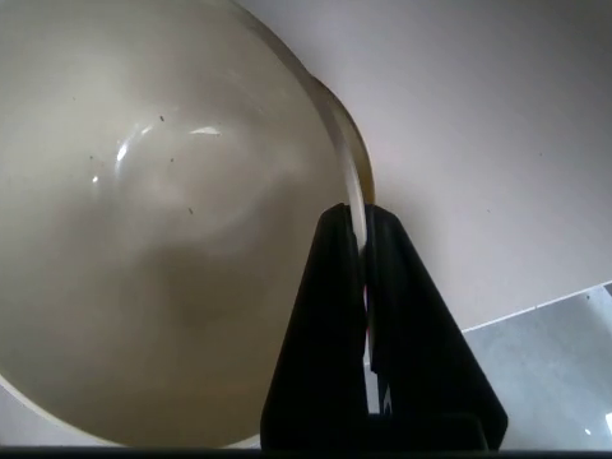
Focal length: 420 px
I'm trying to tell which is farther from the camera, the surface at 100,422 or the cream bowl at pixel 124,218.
The cream bowl at pixel 124,218 is further away.
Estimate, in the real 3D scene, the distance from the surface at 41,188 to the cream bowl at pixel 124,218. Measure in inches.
Close to 1.3 inches.
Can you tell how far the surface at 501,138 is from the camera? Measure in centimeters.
Maybe 16.8 centimeters.
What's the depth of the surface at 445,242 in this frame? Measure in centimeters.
Roughly 17.1 centimeters from the viewpoint.
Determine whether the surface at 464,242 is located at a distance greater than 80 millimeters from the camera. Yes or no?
yes
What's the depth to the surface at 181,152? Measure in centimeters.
The camera is 18.1 centimeters from the surface at 181,152.
